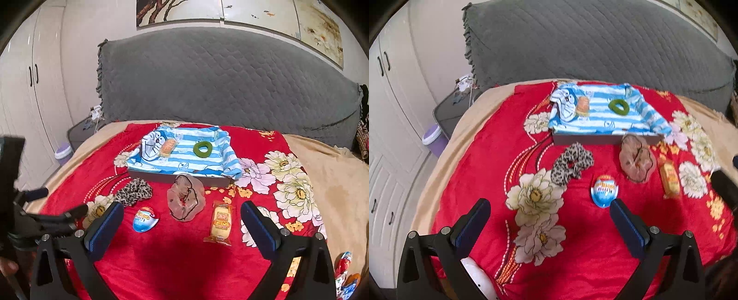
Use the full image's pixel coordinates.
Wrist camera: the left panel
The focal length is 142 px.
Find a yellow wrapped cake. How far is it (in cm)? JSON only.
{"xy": [222, 222], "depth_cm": 26.0}
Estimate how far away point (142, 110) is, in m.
0.764
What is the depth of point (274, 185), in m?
0.332
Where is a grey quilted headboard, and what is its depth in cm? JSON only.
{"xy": [230, 81], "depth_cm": 64.4}
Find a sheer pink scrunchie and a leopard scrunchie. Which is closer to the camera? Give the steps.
Sheer pink scrunchie: at (186, 198), depth ~ 30.4 cm
Leopard scrunchie: at (133, 191), depth ~ 35.0 cm
Depths: 30.4 < 35.0
Closer to the camera: sheer pink scrunchie
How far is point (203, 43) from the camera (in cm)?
55.9
